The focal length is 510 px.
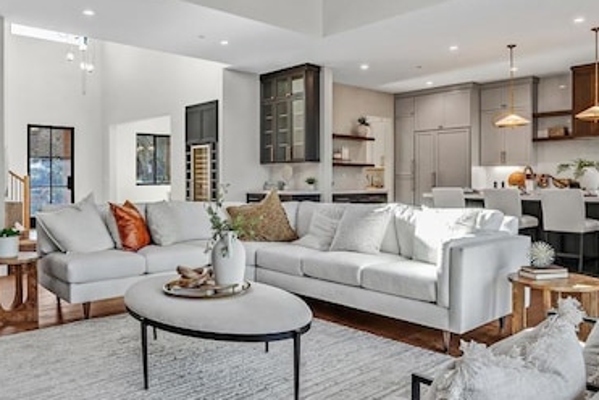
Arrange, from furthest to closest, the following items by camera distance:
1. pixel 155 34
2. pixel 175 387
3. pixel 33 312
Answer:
1. pixel 155 34
2. pixel 33 312
3. pixel 175 387

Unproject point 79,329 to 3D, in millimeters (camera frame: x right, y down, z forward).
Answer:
(-1556, 916, 3554)

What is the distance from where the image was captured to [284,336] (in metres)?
2.35

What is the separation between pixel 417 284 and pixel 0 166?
4.66 m

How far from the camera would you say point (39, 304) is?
4307 mm

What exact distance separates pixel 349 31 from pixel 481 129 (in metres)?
4.42

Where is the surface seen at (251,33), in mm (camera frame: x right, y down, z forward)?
(-568, -1935, 5782)

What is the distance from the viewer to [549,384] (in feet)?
2.60

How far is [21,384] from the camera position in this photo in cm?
262

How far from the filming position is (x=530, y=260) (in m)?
3.58

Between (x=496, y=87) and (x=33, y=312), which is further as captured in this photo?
(x=496, y=87)

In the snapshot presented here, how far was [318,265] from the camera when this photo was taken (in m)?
3.90

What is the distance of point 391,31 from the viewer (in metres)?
5.75

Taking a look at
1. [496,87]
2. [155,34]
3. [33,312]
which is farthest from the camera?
[496,87]

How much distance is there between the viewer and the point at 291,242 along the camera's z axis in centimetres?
479

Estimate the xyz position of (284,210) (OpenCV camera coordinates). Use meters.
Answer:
(-0.15, 0.10, 4.97)

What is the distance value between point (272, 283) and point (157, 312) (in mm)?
1893

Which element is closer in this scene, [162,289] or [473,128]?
[162,289]

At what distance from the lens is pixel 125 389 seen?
259 cm

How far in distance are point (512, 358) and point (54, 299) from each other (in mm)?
4495

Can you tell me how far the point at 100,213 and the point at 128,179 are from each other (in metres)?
7.00

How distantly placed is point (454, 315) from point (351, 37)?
3.90 meters

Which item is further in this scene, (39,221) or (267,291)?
(39,221)
